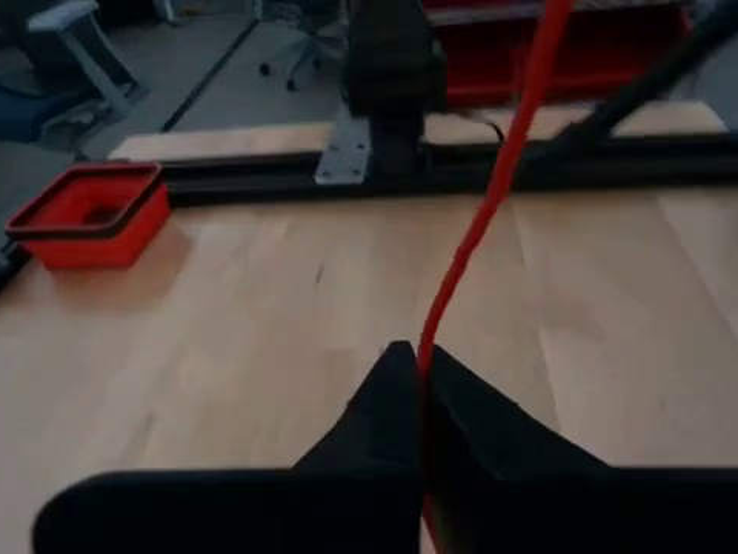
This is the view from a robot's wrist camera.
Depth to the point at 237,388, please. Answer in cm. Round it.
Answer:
Looking through the camera, the point at 237,388 is about 34 centimetres away.
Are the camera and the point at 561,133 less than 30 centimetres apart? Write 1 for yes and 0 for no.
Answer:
0
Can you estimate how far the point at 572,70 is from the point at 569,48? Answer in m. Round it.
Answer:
A string stretched from the point at 569,48 to the point at 572,70 would measure 0.09 metres.
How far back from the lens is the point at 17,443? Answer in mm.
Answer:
The range from the camera to the point at 17,443 is 329 millimetres.
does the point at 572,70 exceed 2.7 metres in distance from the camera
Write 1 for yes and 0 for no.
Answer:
0
